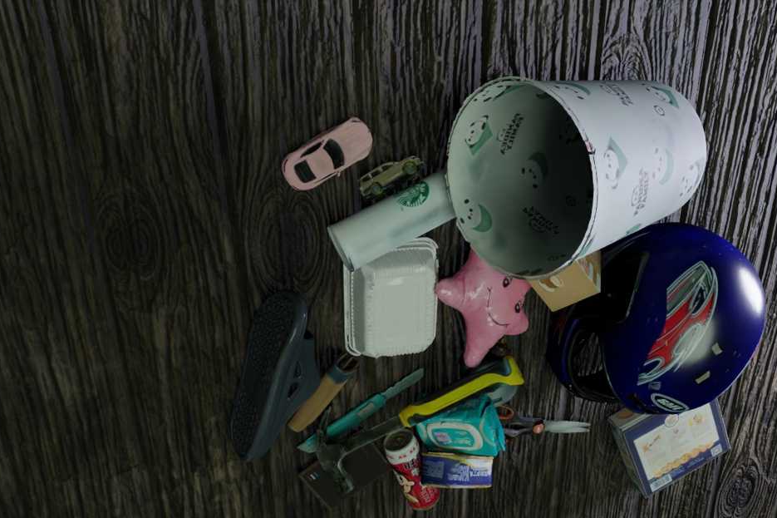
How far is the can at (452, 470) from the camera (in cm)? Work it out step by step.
Endpoints: (420, 469), (492, 472)
Physical size ≈ 11.1 cm
Size in pixels = sqrt((492 - 420)^2 + (472 - 469)^2) = 72 px
Focal length ≈ 760 px
Depth = focal length * physical size / size in pixels = 760 * 11.1 / 72 = 117.2 cm
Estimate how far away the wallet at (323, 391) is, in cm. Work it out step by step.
Endpoints: (354, 356), (291, 430)
Physical size ≈ 13.7 cm
Size in pixels = sqrt((354 - 291)^2 + (430 - 356)^2) = 97 px
Depth = focal length * physical size / size in pixels = 760 * 13.7 / 97 = 107.3 cm
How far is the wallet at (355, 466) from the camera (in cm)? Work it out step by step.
Endpoints: (309, 491), (380, 449)
Physical size ≈ 12.7 cm
Size in pixels = sqrt((380 - 309)^2 + (491 - 449)^2) = 82 px
Depth = focal length * physical size / size in pixels = 760 * 12.7 / 82 = 117.7 cm
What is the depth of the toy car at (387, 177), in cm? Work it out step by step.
Endpoints: (359, 192), (423, 162)
Physical size ≈ 9.1 cm
Size in pixels = sqrt((423 - 359)^2 + (192 - 162)^2) = 71 px
Depth = focal length * physical size / size in pixels = 760 * 9.1 / 71 = 97.4 cm
